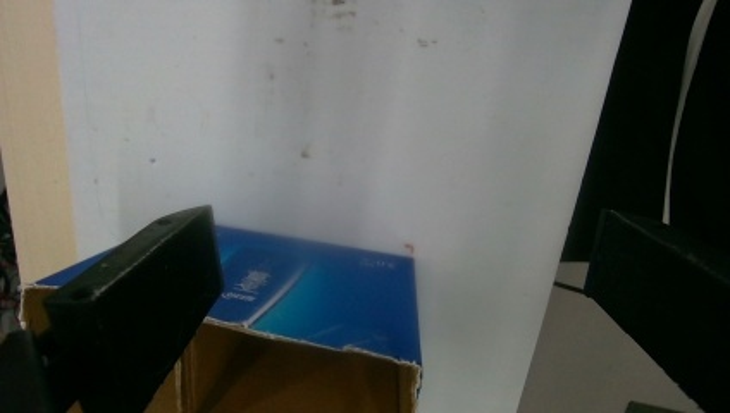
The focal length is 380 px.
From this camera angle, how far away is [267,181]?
1.193ft

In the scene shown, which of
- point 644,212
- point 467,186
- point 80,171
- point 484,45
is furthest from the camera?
point 644,212

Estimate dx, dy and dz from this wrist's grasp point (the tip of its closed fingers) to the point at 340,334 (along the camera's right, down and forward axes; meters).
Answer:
(-0.025, 0.071, 0.115)

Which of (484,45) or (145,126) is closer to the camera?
(484,45)

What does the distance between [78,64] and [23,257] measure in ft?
0.746

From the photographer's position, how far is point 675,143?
0.402m

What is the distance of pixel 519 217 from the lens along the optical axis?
1.154 ft

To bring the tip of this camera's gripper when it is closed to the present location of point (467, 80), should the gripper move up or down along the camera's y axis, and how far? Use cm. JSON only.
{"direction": "up", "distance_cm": 11.8}

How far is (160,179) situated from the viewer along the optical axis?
0.373m

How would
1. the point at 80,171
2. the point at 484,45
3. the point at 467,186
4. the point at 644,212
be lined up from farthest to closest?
the point at 644,212 > the point at 80,171 > the point at 467,186 > the point at 484,45

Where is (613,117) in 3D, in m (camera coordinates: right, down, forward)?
(0.270, -0.097, 0.403)

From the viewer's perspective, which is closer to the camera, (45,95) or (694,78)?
(45,95)

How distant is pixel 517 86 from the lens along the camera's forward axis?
12.70 inches

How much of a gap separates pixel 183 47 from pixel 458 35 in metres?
0.246

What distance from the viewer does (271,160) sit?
358 mm

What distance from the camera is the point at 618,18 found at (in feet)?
0.994

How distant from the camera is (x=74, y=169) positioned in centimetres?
37.9

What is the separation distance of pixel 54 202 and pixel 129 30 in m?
0.200

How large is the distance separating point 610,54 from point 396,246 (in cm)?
24.9

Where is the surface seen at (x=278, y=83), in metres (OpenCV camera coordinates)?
(-0.079, -0.112, 0.339)

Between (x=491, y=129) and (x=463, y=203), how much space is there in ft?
0.235

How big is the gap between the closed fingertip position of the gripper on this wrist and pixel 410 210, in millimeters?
247

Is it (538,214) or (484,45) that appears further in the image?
(538,214)

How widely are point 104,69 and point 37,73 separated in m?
0.069

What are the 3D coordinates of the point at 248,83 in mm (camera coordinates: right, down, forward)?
(-107, -113, 342)

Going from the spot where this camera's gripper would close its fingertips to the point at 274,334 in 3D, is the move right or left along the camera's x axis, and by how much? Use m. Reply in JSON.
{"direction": "left", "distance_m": 0.063}

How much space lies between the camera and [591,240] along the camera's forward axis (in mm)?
440
